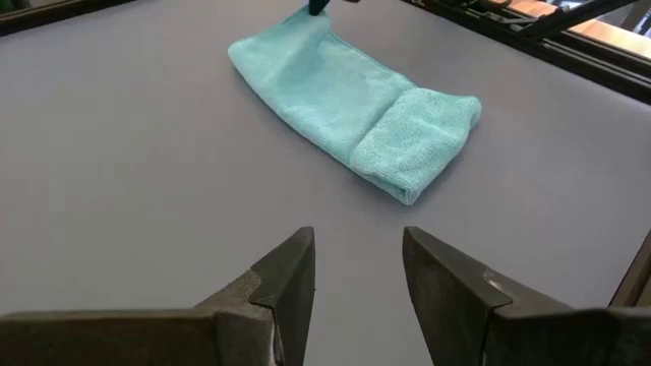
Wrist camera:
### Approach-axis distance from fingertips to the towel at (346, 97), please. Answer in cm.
30.1 cm

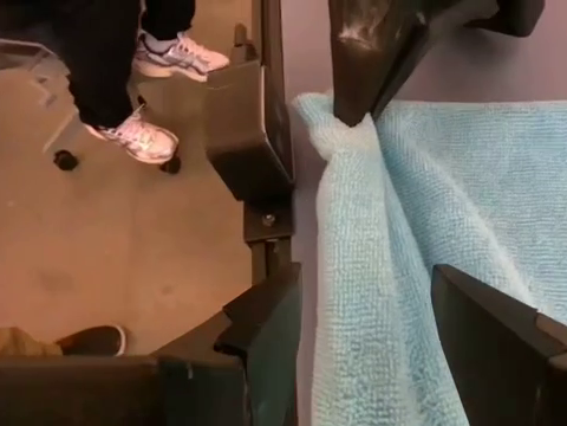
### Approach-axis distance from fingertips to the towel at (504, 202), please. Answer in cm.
7.7 cm

